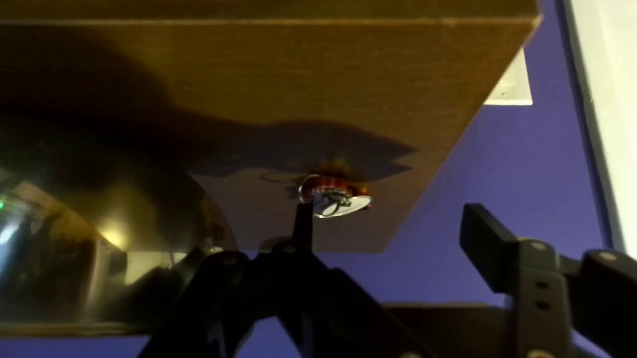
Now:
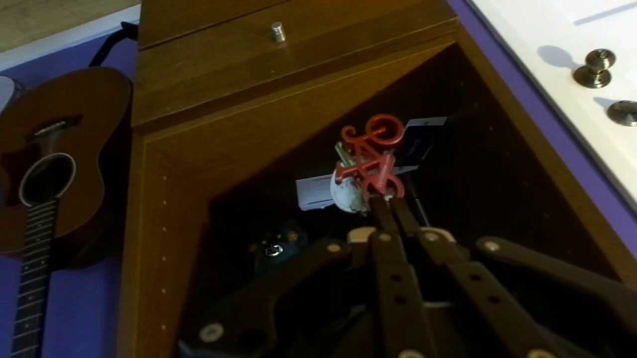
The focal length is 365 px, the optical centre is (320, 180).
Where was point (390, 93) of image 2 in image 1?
out of view
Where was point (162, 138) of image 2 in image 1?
out of view
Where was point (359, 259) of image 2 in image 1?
on the gripper
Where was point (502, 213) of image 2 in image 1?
out of view
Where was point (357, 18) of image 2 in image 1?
out of view
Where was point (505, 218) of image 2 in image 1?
out of view
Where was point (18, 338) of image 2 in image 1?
out of view
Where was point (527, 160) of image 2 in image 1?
out of view
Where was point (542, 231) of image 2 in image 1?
out of view
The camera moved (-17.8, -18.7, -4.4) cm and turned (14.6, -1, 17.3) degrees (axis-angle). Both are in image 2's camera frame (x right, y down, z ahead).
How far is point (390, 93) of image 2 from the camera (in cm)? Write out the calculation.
Same point in image 1: out of view, so can't triangulate
Depth ~ 41.2 cm
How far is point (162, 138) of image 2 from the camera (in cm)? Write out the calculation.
Same point in image 1: out of view, so can't triangulate
Depth ~ 38.9 cm
